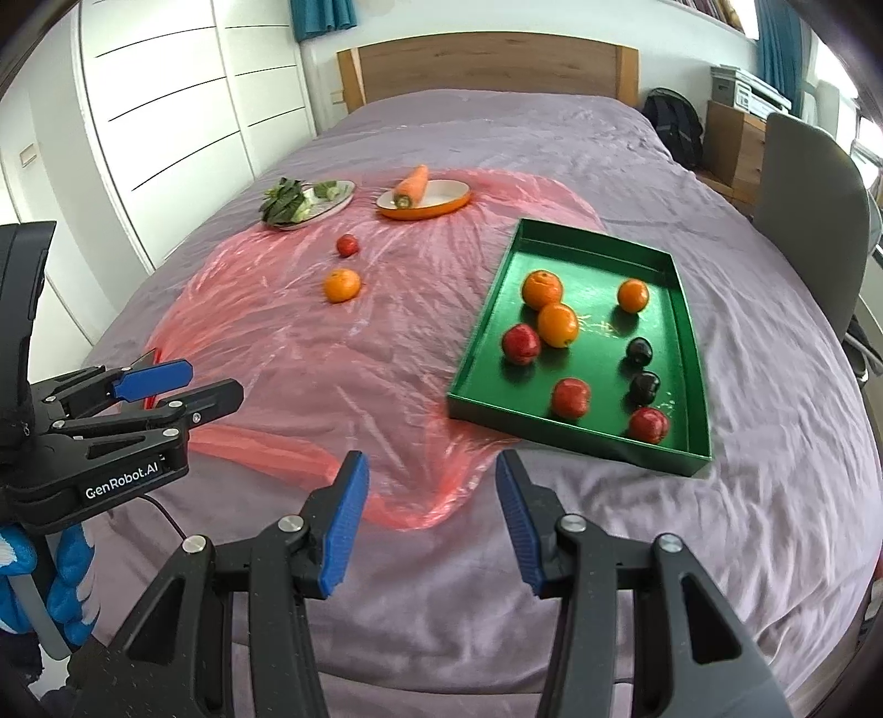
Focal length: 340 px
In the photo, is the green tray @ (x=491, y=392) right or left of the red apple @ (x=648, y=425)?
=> left
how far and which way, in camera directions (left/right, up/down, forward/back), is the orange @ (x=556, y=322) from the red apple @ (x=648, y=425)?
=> left: 5.4 cm; up: 8.5 cm; forward: 7.0 cm
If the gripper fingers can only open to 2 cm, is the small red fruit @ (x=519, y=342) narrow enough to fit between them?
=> no
